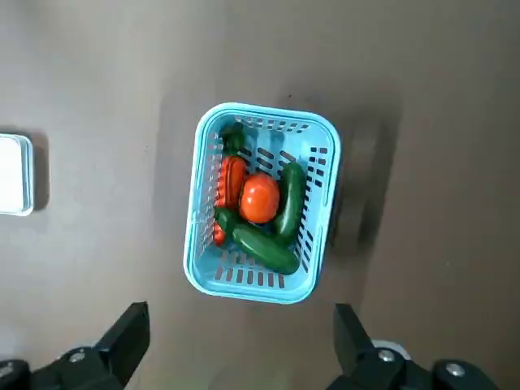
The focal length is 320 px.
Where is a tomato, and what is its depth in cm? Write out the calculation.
Pixel: (260, 199)
Endpoints: (259, 173), (259, 223)
Apparent span = 223 − 173 = 50 px
True span ≈ 8.4 cm
Depth = focal length × true span / apparent span = 320 × 8.4 / 50 = 53.8 cm
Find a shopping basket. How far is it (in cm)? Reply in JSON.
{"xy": [262, 288], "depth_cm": 47.0}
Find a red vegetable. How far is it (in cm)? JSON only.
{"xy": [229, 184], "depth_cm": 54.4}
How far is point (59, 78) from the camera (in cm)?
55.5
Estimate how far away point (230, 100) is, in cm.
56.1
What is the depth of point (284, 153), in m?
0.58
